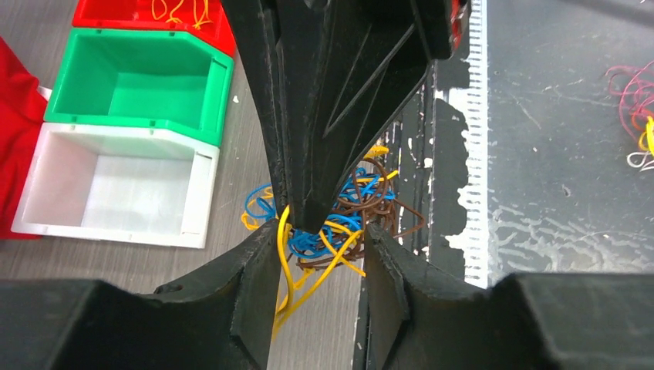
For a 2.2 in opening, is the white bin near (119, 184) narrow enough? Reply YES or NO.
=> NO
